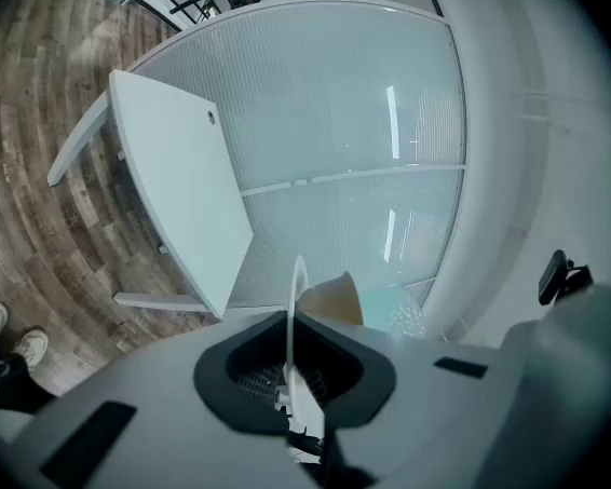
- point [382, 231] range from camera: 1.192 m
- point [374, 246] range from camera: 1.260 m
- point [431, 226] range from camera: 1.204 m
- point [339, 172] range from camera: 0.940 m
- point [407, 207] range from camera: 1.101 m
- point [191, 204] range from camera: 0.439 m
